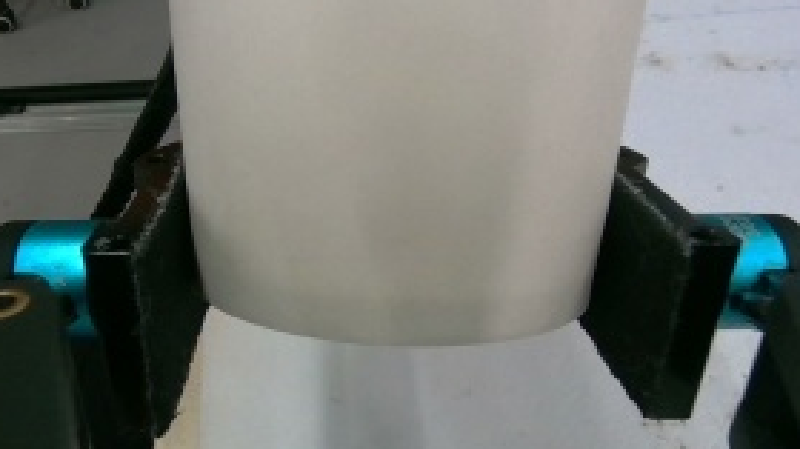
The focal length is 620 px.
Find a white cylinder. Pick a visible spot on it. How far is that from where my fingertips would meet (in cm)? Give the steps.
Where the fingertips would meet: pixel (382, 252), depth ≈ 11.2 cm
White cylinder: pixel (407, 10), depth ≈ 6.7 cm
Ahead = object depth − fingertip depth = 6.7 − 11.2 = -4.5 cm
Right of the fingertips ≈ -0.1 cm
Down from the fingertips ≈ -2.9 cm
Distance = √(ahead² + right² + down²) = √((-4.5)² + (-0.1)² + (-2.9)²) = 5.4 cm
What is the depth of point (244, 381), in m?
0.213
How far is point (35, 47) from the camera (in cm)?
170.0
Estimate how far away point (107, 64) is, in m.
1.613
